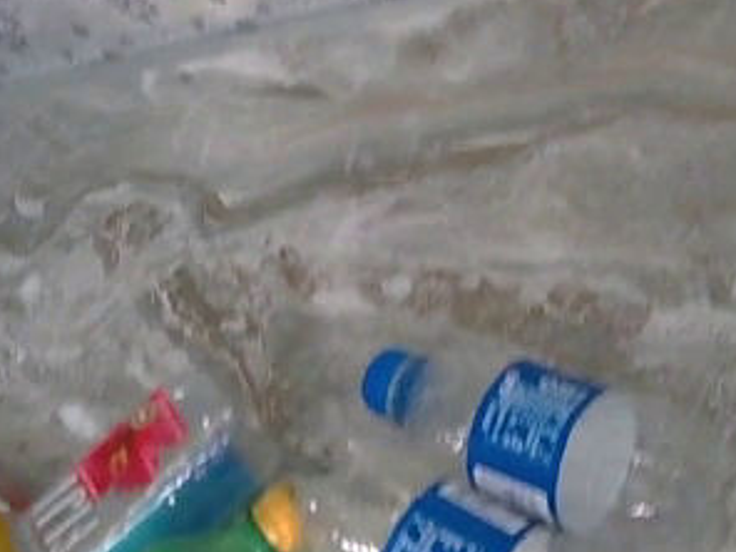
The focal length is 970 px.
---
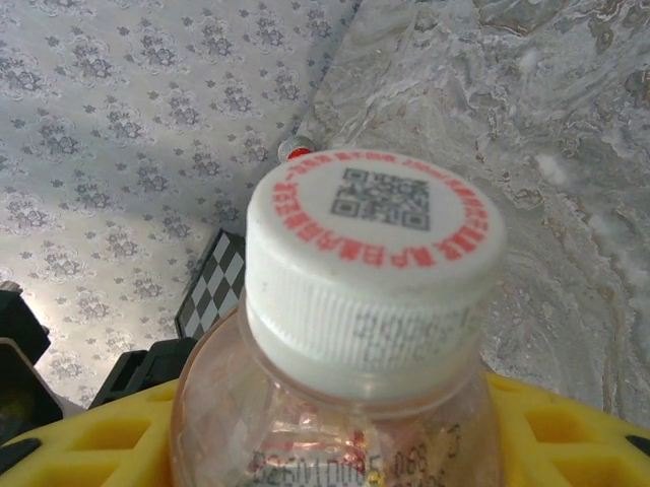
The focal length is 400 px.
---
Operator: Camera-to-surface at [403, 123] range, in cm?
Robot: 43.3
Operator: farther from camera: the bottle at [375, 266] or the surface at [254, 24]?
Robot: surface at [254, 24]
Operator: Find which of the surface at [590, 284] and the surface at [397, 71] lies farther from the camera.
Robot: surface at [397, 71]
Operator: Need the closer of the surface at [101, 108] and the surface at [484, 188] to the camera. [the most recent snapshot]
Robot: surface at [484, 188]
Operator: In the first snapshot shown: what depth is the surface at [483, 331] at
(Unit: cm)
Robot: 45.5
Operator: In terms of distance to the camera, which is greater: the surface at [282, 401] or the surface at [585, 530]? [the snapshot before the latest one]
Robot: surface at [282, 401]
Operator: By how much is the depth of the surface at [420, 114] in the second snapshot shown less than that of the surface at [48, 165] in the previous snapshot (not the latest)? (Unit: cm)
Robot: 25.4
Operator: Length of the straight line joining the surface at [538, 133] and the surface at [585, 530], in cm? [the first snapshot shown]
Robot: 21.7
